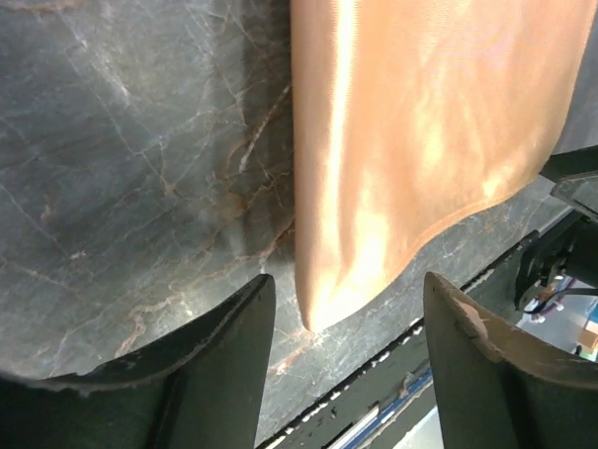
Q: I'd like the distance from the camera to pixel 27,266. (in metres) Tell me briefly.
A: Roughly 0.120 meters from the viewpoint.
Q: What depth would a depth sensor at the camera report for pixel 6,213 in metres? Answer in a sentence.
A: It's roughly 0.112 meters from the lens.
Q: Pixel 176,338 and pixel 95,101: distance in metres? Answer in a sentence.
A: I get 0.064 meters.
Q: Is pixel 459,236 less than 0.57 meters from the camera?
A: yes
